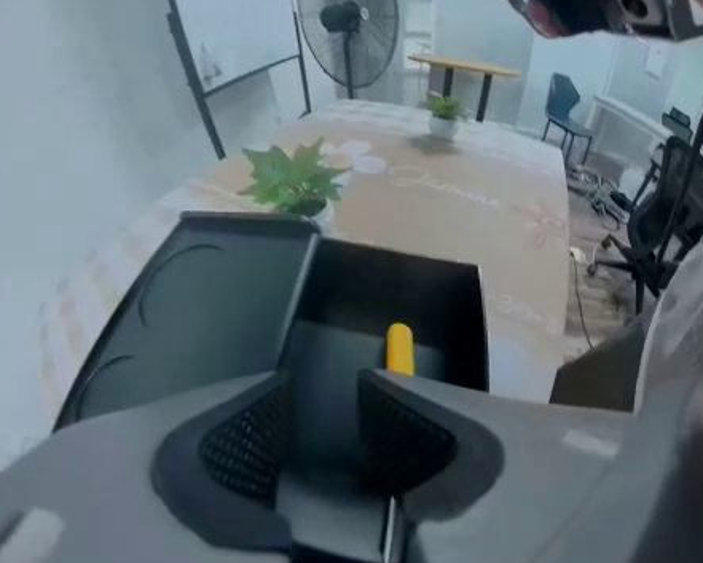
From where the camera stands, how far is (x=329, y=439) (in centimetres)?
16.0

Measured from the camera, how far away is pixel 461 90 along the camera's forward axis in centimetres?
191.8

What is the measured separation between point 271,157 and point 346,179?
0.156m

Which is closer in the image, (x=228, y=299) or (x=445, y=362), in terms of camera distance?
(x=228, y=299)

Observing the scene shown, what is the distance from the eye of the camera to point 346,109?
53.2 cm

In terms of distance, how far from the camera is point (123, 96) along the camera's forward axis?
1.602 ft

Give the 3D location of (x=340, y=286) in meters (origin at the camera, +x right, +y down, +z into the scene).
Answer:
(-0.009, 0.004, 0.204)

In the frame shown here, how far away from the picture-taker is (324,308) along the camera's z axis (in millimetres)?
215

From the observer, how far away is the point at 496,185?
319mm

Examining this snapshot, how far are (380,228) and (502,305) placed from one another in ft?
0.495

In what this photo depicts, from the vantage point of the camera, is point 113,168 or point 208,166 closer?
point 113,168

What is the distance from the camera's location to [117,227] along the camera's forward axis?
64.0 cm

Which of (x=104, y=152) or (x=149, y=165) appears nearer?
(x=104, y=152)

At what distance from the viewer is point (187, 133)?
844mm

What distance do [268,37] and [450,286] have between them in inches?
59.32

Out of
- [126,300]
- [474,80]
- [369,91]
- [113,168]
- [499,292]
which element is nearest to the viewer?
[126,300]

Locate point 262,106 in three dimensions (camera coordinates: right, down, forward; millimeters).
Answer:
(-616, -1255, 1371)

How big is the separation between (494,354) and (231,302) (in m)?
0.209

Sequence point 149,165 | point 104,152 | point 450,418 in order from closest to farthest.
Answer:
point 450,418
point 104,152
point 149,165

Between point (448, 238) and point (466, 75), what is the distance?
2.675m

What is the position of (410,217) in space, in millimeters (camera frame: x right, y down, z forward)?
(72, -76, 283)

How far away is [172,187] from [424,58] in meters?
1.967

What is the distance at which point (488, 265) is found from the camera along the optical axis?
24.0 centimetres
